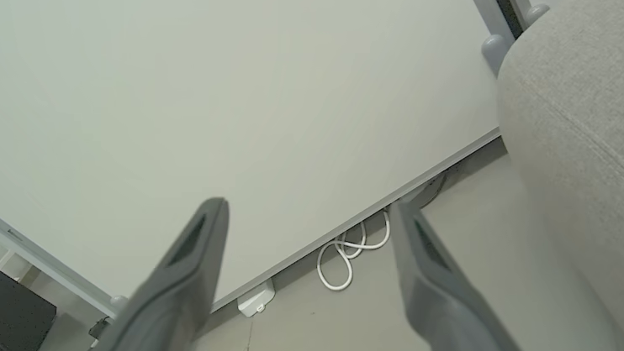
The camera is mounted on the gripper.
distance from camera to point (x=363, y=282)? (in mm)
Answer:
814mm
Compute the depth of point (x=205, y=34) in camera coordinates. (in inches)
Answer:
26.0in
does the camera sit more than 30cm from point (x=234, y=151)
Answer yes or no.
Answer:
Yes
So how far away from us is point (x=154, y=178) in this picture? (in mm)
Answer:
787mm
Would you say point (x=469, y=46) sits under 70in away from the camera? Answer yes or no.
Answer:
Yes
